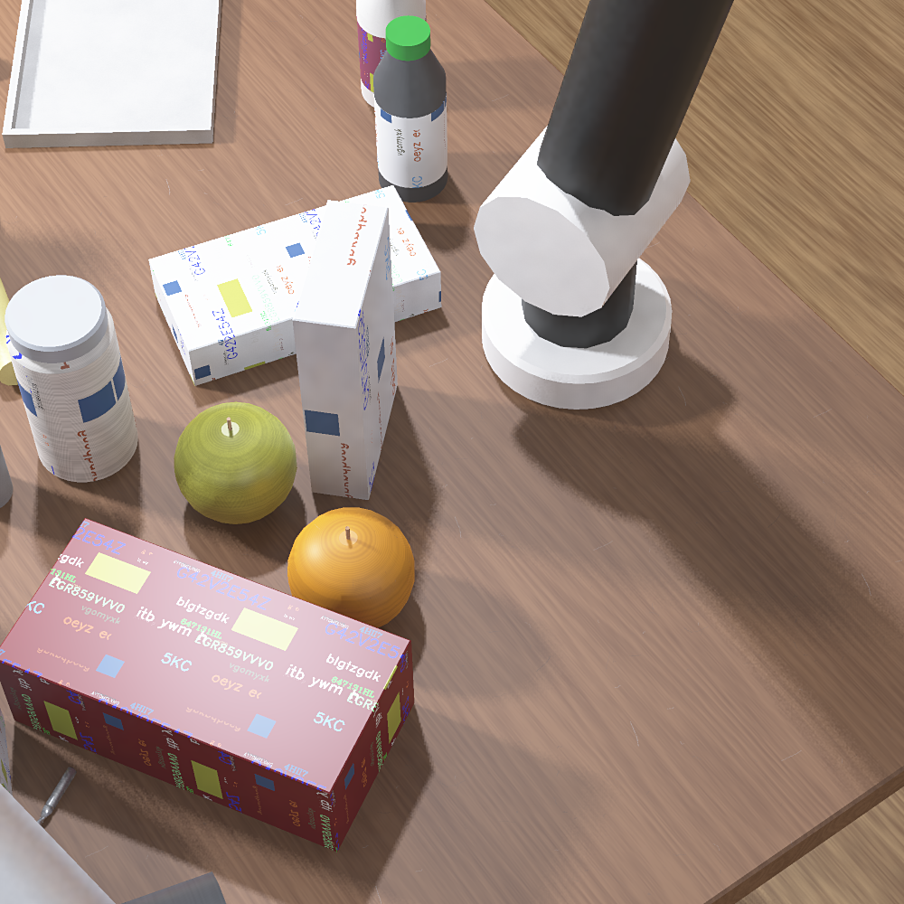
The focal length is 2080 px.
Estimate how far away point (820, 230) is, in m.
2.551
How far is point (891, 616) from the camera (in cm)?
127.4
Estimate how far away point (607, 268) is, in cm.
125.0
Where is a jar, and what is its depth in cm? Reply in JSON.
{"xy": [71, 378], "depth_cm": 125.1}
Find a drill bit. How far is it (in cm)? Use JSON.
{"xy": [57, 794], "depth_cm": 120.2}
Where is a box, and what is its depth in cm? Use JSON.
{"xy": [209, 682], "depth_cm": 116.8}
